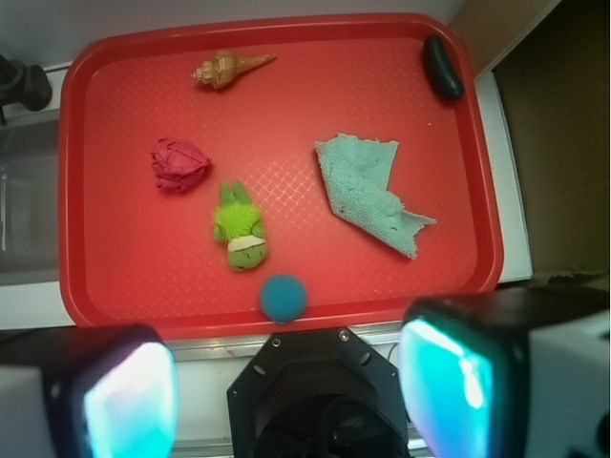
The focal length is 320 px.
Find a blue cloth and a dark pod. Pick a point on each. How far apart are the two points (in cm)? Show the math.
Blue cloth: pixel (368, 191), depth: about 28.7 cm
Dark pod: pixel (443, 68), depth: about 29.6 cm
Difference across the image: about 14.6 cm
Depth difference = 29.6 - 28.7 = 0.9 cm
Straight-line distance = sqrt(difference across the image^2 + depth difference^2) = sqrt(14.6^2 + 0.9^2) = 14.6 cm
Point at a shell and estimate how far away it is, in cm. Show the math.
Position in the image: (226, 70)
Edges: (226, 51), (239, 76)
Apparent span = sqrt((239 - 226)^2 + (76 - 51)^2) = 28 px
True span: about 2.6 cm
Distance = focal length * true span / apparent span = 320 * 2.6 / 28 = 29.7 cm
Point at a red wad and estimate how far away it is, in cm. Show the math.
Position in the image: (179, 164)
Edges: (180, 140), (180, 192)
Apparent span = 192 - 140 = 52 px
True span: about 4.8 cm
Distance = focal length * true span / apparent span = 320 * 4.8 / 52 = 29.5 cm
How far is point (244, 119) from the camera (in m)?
0.314
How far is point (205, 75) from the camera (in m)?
0.302
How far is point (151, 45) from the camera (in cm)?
31.3
